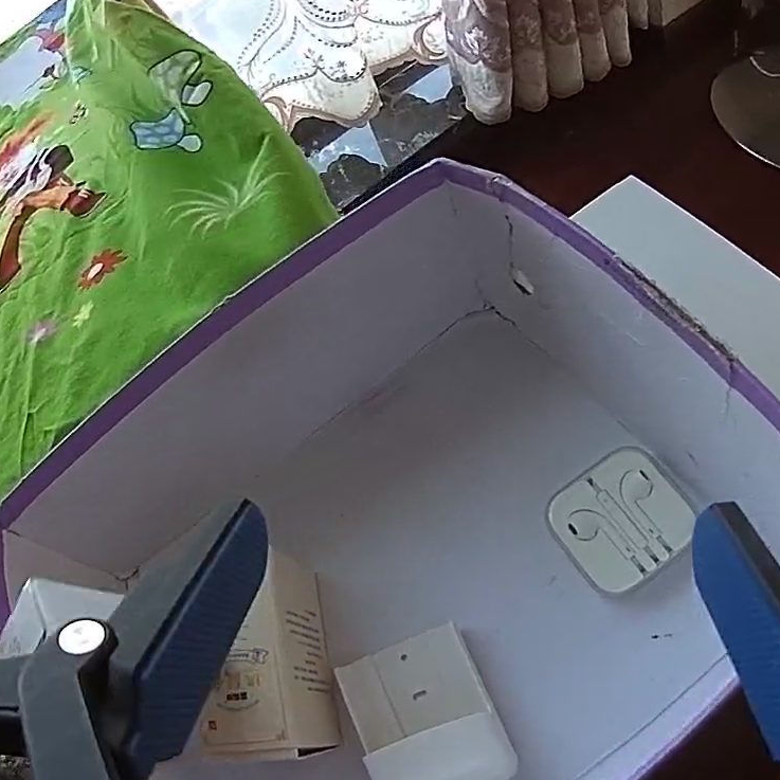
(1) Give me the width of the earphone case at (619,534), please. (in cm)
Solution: 6.0 centimetres
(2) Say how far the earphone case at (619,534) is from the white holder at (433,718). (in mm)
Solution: 120 millimetres
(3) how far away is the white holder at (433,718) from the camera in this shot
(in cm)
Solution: 25.3 centimetres
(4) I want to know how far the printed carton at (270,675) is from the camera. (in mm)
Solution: 239 millimetres
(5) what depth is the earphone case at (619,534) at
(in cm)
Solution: 28.5 centimetres
